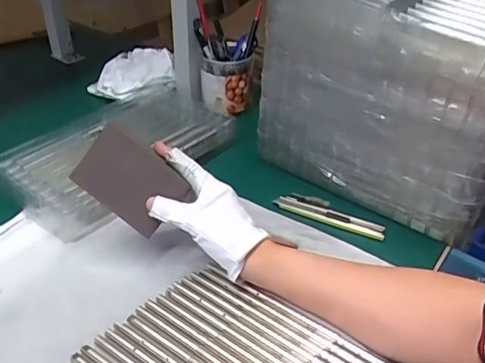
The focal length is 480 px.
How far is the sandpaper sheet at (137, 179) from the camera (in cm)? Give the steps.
Opposite edges: (103, 128), (194, 200)
True size: about 11.0 cm
Apparent size = sqrt((194 - 103)^2 + (200 - 128)^2) = 116 px
Depth = focal length * true size / apparent size = 480 * 11.0 / 116 = 45.5 cm
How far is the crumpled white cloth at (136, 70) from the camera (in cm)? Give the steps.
Opposite edges: (87, 87), (173, 64)
True size: about 14.8 cm
Apparent size = sqrt((173 - 87)^2 + (87 - 64)^2) = 89 px
Depth = focal length * true size / apparent size = 480 * 14.8 / 89 = 79.8 cm
